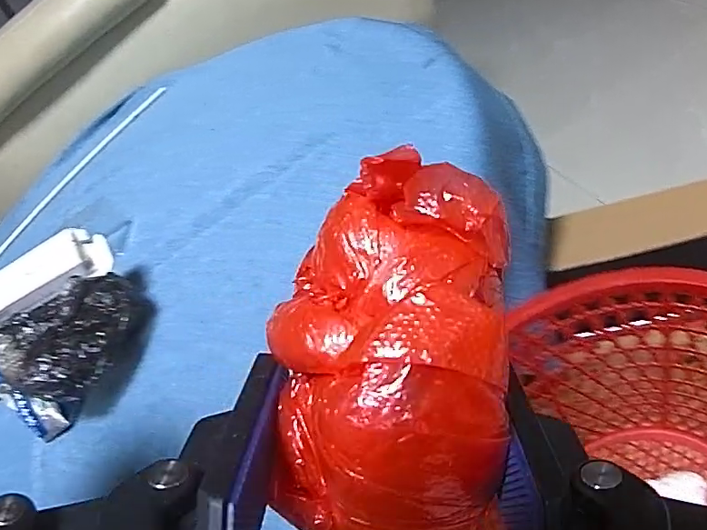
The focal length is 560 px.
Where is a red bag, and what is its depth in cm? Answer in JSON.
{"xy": [390, 340], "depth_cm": 9.1}
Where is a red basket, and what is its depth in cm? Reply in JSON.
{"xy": [672, 368], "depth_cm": 29.9}
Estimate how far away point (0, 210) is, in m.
0.865
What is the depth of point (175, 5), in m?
0.816
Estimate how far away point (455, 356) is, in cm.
9.0
